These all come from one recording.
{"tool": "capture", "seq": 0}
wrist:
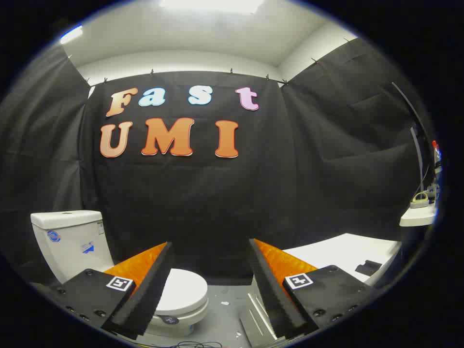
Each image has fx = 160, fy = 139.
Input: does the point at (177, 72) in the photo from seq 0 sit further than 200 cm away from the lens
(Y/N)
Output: N
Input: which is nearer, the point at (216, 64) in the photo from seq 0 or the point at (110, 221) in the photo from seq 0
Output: the point at (110, 221) in the photo from seq 0
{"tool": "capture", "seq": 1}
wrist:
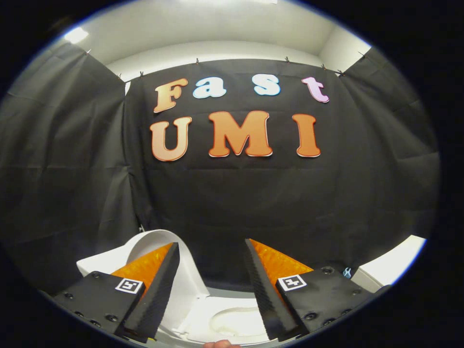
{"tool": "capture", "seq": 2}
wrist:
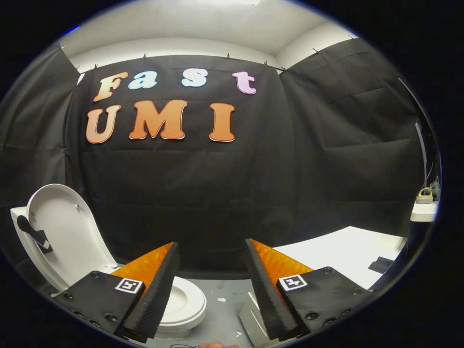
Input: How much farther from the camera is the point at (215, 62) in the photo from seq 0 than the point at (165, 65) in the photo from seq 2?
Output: 36.3 cm
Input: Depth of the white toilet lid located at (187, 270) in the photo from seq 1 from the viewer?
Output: 51.2 cm
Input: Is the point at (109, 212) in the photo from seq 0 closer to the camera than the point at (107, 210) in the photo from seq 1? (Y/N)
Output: N
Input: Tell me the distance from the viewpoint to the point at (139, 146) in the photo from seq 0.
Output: 107.8 cm
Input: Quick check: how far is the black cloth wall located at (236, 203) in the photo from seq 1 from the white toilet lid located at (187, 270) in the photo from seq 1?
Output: 56.0 cm
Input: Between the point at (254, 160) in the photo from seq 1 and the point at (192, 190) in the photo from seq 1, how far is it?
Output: 45.5 cm
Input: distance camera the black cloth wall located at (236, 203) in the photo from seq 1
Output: 97.6 cm
